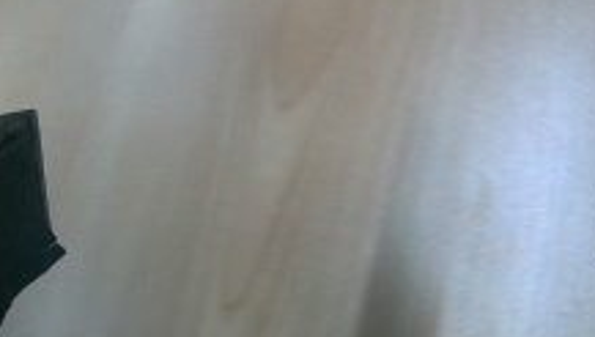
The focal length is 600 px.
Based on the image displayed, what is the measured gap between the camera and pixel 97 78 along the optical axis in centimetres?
17.7

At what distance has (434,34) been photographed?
0.18 metres

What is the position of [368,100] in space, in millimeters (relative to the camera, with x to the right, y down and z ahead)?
(21, -20, 174)

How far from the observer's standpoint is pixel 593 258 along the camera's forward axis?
0.16 metres

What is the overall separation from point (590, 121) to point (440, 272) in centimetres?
6.3

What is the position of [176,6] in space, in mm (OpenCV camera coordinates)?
(-38, -51, 183)

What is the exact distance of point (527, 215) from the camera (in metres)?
0.17

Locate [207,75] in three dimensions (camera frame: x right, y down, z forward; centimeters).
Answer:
(-2.7, -2.8, 17.7)

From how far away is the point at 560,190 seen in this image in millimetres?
167

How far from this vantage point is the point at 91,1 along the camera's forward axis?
0.605 feet

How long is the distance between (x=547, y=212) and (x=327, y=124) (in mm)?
64

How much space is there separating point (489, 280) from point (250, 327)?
63 mm

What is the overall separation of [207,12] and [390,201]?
81 mm

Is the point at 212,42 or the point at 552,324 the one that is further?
the point at 212,42

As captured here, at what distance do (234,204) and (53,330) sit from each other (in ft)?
0.19

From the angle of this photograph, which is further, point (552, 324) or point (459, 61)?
point (459, 61)

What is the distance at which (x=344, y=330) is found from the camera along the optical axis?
0.16 meters

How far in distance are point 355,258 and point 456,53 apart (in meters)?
0.07

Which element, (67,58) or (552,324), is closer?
(552,324)

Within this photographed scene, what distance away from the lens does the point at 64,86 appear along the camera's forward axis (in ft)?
0.58

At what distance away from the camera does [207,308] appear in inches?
6.23
